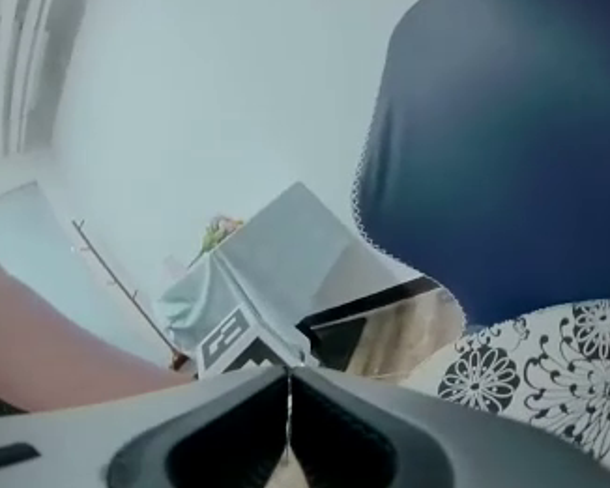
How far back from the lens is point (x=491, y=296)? about 0.301 metres
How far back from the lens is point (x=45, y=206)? about 2.095 metres
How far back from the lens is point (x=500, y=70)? about 0.196 metres
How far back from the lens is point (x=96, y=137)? about 1.718 metres
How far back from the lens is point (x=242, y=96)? about 1.153 metres
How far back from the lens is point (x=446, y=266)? about 0.319 metres
